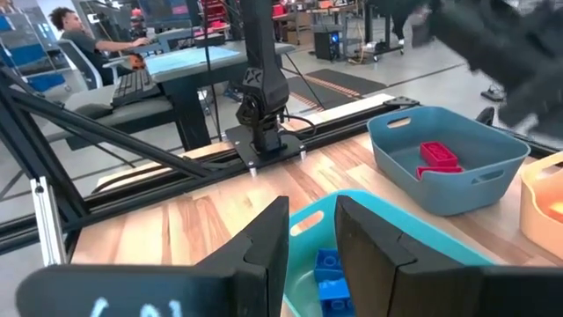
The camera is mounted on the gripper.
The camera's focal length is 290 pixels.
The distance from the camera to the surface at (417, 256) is 6.3 centimeters.
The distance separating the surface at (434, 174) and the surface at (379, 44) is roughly 462.2 centimeters.
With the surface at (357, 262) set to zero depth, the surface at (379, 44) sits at 432.2 centimeters.
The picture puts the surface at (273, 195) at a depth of 48.3 centimeters.
